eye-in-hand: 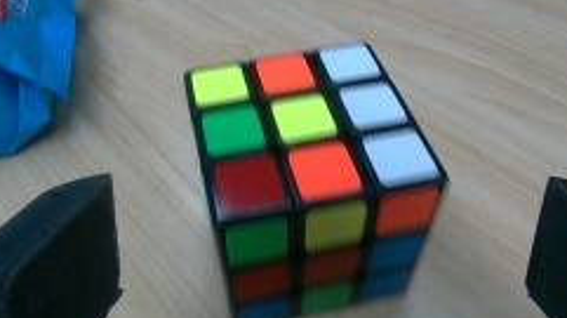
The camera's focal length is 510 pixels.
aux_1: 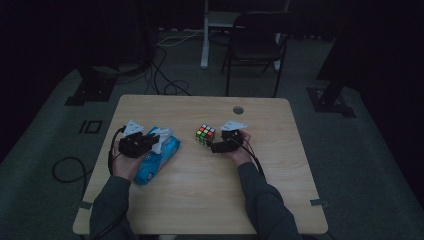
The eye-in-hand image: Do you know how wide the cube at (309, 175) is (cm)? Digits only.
5.4

